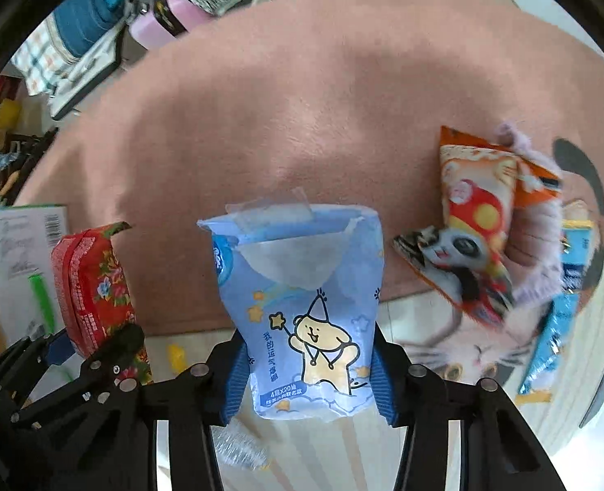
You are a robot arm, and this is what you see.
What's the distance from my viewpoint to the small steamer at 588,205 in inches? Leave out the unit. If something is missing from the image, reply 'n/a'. n/a
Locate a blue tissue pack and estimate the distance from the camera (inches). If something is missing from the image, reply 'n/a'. 305,306, 3.4 inches
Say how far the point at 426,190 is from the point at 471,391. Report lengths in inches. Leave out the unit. 4.4
